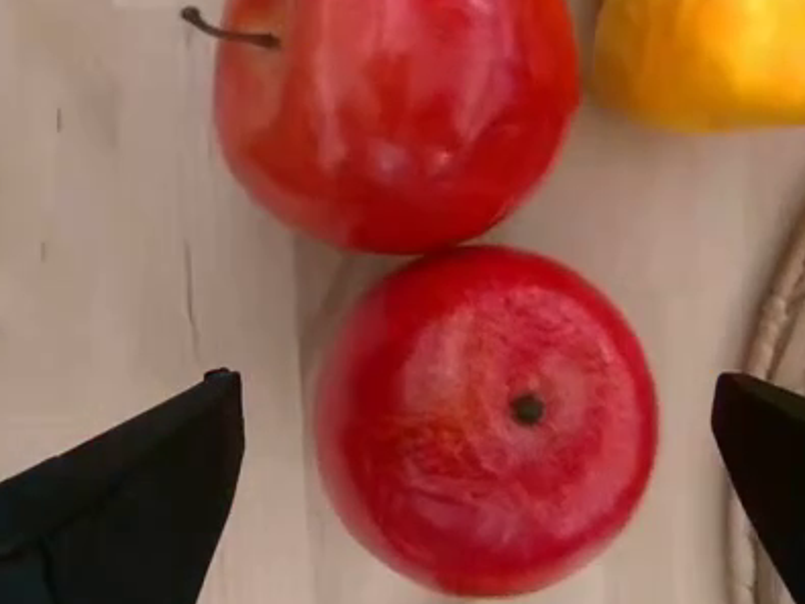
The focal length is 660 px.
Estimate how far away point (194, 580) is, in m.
0.088
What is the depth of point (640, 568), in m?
0.209
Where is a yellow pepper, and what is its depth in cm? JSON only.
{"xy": [799, 5], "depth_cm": 12.8}
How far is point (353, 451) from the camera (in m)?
0.131
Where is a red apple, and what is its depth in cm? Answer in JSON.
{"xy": [486, 419], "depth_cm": 12.4}
